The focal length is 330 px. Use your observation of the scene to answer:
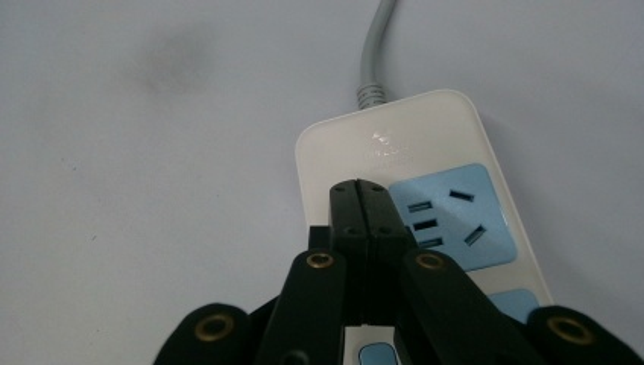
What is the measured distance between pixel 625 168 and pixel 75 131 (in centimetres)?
28.1

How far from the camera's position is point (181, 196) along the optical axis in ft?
0.55

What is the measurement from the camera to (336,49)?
0.18 metres

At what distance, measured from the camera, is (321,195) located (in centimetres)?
12.2

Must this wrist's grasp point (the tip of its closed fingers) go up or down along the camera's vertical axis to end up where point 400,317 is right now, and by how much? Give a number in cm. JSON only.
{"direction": "down", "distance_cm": 2.2}

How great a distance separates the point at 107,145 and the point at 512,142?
214mm

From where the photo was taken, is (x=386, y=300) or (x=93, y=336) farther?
(x=93, y=336)

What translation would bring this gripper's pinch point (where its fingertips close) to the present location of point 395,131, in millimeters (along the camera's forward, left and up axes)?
(12, -19, 26)

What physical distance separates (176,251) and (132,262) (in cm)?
2.5

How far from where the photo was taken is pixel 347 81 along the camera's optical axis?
0.17 m

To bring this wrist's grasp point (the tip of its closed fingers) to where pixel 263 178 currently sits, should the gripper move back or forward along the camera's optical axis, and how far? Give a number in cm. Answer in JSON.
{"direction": "forward", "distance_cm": 4.9}

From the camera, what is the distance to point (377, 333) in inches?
3.89

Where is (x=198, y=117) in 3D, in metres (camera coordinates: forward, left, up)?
(0.182, 0.068, 0.036)

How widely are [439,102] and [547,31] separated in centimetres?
7.7

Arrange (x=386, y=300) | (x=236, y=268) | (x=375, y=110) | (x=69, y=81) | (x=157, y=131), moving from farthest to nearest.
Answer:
(x=69, y=81), (x=157, y=131), (x=236, y=268), (x=375, y=110), (x=386, y=300)

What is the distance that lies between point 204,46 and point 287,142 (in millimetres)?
89

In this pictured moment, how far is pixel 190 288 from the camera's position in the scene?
15.2 cm

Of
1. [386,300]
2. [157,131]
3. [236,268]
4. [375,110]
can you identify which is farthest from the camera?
[157,131]

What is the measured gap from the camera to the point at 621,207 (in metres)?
0.12

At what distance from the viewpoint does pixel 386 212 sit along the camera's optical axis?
81mm

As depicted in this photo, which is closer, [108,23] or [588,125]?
[588,125]

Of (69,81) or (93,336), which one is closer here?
(93,336)

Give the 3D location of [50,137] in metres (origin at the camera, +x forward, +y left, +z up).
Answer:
(0.205, 0.169, 0.028)

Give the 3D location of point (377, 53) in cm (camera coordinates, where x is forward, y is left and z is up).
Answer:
(17.0, -2.9, 6.6)

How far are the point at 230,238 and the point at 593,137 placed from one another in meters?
0.16

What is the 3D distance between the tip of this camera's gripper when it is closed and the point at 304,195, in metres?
0.02

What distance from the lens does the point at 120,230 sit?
0.17 metres
